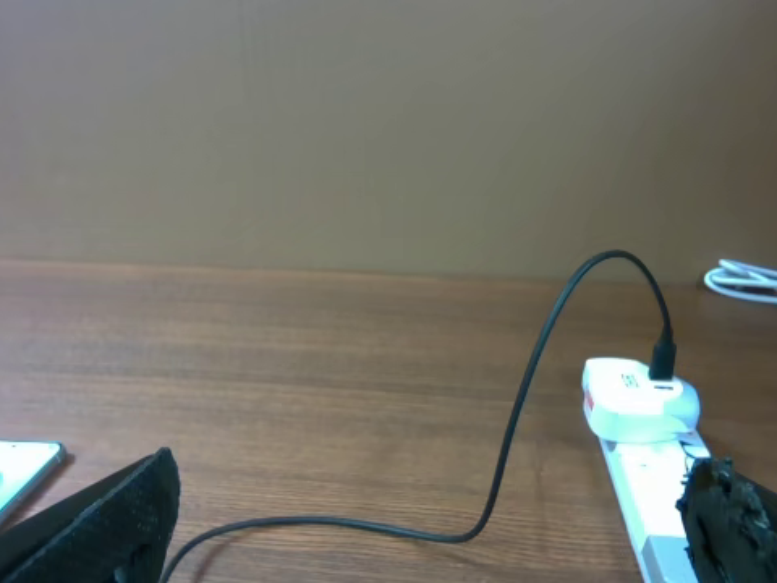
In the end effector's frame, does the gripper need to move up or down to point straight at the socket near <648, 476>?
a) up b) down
b)
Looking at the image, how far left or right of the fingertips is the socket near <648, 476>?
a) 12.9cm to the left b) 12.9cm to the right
b)
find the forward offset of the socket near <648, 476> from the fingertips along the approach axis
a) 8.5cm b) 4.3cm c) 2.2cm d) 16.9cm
d)
